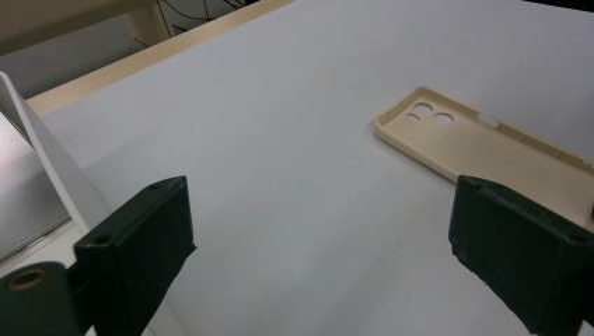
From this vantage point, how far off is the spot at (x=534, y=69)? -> Approx. 327 mm.
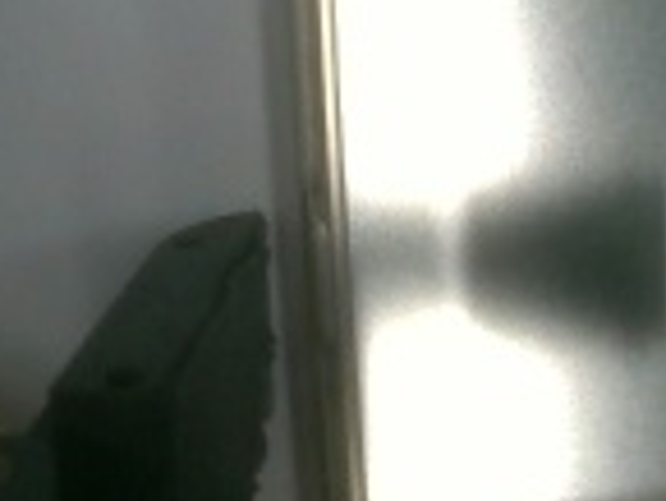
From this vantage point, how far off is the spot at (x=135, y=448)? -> Approx. 65 mm.
